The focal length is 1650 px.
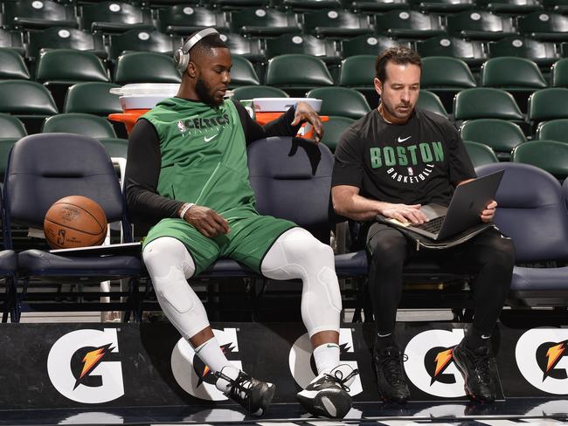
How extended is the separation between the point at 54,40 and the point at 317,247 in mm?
8016

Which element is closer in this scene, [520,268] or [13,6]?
[520,268]

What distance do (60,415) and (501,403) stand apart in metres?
1.64

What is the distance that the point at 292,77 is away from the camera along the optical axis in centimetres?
1312

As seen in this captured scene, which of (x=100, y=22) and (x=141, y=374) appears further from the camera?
(x=100, y=22)

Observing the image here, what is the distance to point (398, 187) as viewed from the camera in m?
6.83

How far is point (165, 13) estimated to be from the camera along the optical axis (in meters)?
15.4

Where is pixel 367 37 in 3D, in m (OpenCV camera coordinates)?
(0.76, -1.59, 15.00)

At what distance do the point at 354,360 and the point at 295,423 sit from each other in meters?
0.96

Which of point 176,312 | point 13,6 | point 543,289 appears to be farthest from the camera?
point 13,6

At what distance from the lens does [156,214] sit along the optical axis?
6.38 meters

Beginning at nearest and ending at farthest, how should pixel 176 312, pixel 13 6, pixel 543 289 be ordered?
pixel 176 312, pixel 543 289, pixel 13 6

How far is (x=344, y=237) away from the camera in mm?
7940

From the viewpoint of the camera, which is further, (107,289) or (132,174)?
(107,289)

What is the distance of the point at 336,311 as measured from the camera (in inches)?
229

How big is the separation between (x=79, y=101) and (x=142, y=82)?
3.58ft

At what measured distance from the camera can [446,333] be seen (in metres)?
6.52

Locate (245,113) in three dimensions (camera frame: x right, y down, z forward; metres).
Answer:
(-0.17, -0.44, 7.25)

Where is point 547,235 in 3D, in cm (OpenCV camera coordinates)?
(123, 10, 775)

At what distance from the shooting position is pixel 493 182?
6.23 m

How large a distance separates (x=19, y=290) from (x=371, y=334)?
3271mm

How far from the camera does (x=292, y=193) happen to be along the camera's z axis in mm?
7579

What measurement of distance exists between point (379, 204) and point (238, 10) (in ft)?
31.2
